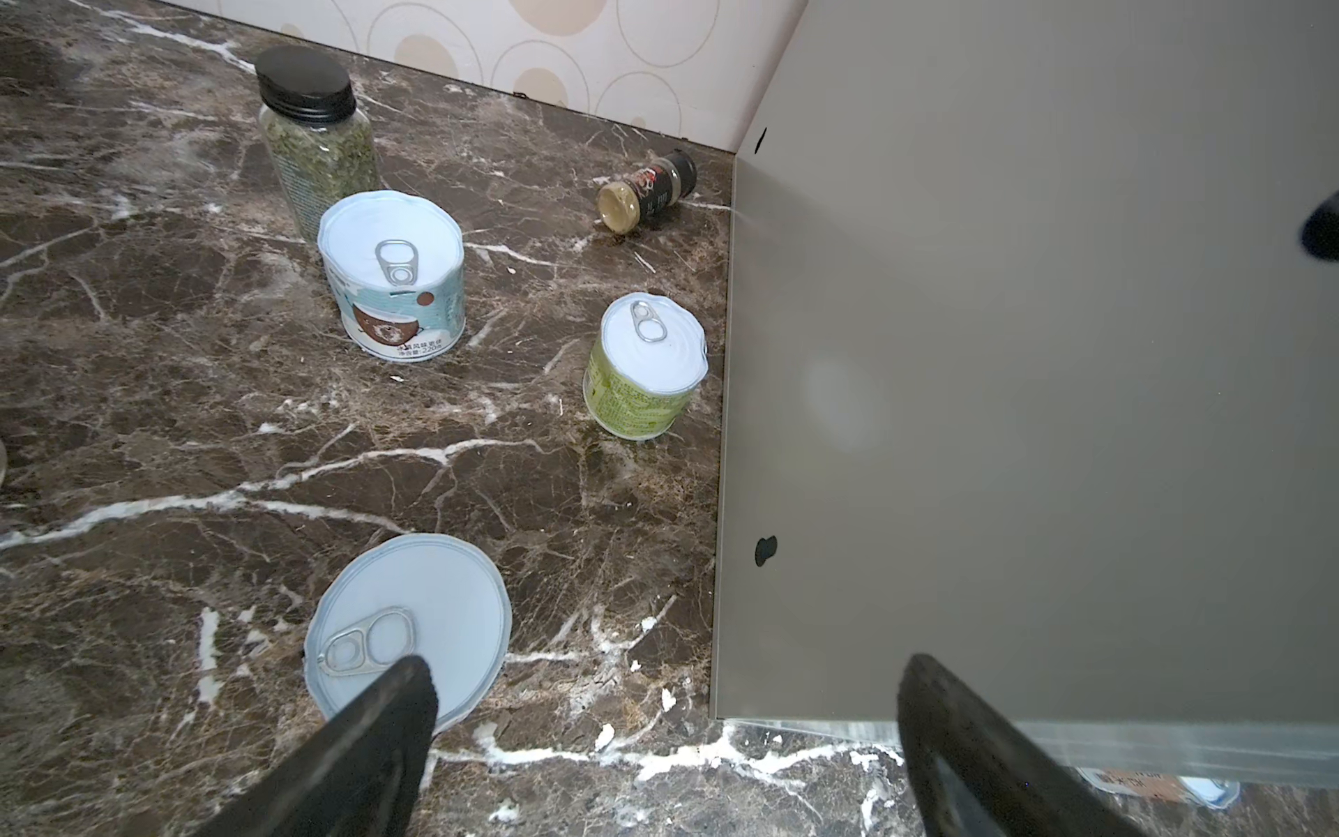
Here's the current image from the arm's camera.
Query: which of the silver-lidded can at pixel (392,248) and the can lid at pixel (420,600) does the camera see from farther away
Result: the silver-lidded can
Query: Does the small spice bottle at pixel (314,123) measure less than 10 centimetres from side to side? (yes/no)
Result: yes
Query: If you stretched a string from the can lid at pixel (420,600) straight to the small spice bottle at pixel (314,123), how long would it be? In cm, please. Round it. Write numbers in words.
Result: twenty-four centimetres
